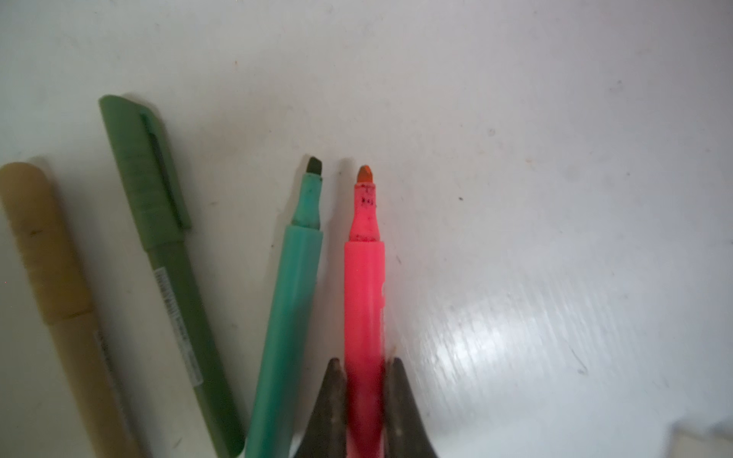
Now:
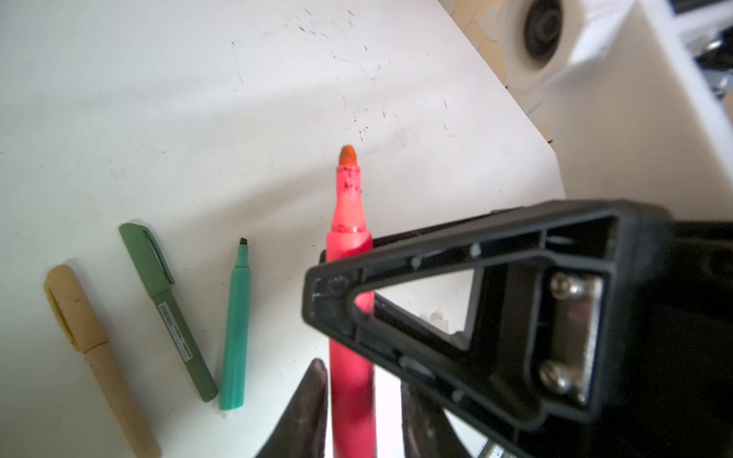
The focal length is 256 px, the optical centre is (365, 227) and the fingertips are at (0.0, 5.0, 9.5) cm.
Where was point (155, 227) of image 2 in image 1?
[164, 111]
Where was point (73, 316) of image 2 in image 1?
[28, 260]
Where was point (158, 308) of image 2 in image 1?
[155, 274]
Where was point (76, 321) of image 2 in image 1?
[32, 270]
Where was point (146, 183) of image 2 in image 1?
[157, 13]
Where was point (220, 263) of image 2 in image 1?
[271, 202]
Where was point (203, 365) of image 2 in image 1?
[225, 392]
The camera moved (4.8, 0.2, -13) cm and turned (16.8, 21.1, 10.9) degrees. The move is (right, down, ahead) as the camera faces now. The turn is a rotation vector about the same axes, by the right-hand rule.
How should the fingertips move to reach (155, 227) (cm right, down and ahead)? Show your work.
Same point in image 1: (164, 111)
Lens distortion: small
With the camera's turn undone = (164, 111) rotated by (-16.8, -21.1, -10.9) degrees = (-53, 224)
Disparity in x = -53 - 155 = -208 px
Pixels from centre = -53 - 365 = -418 px
Depth = (focal length * move right - pixels from centre * move ahead) / disparity = (256 * 4.8 - (-418) * (-13)) / (-208) = (1228.8 - 5434) / (-208) = -4205.2 / (-208) = 20.2 cm
Right of the camera = (x - centre x) * depth / focal length = (155 - 365) * 20.2 / 256 = -16.6 cm
Down from the camera = (y - centre y) * depth / focal length = (227 - 227) * 20.2 / 256 = 0.0 cm
From the fingertips = (right, down, depth) - fingertips = (-16.6, 0.0, 20.2) - (0.0, 5.0, 9.5) = (-16.6, -5.0, 10.7) cm
If I closed now, would that point be between the fingertips? no
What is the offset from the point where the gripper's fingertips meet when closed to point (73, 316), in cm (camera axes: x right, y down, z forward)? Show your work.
Same point in image 1: (28, 260)
Lens distortion: small
With the camera's turn undone = (28, 260) rotated by (-16.8, -21.1, -10.9) degrees = (-703, 659)
Disparity in x = -703 - 73 = -776 px
Pixels from centre = -703 - 365 = -1068 px
Depth = (focal length * move right - pixels from centre * move ahead) / disparity = (256 * 4.8 - (-1068) * (-13)) / (-776) = (1228.8 - 13884) / (-776) = -12655.2 / (-776) = 16.3 cm
Right of the camera ~ -18.6 cm
Down from the camera ~ 5.3 cm
From the fingertips = (right, down, depth) - fingertips = (-18.6, 5.3, 16.3) - (0.0, 5.0, 9.5) = (-18.6, 0.3, 6.8) cm
If I closed now, would that point be between the fingertips? no
